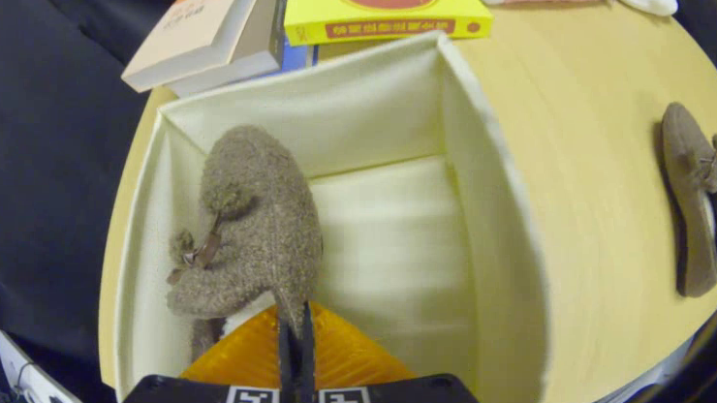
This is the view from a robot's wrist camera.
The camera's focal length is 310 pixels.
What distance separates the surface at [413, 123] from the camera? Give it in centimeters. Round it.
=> It's 21cm away.
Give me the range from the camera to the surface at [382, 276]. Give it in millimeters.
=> The surface at [382, 276] sits about 243mm away.
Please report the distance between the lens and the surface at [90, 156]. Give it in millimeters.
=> Somewhere near 582mm.
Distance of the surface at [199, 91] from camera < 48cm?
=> yes
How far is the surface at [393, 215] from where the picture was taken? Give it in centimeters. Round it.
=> 26cm.
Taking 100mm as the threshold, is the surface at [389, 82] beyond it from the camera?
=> yes
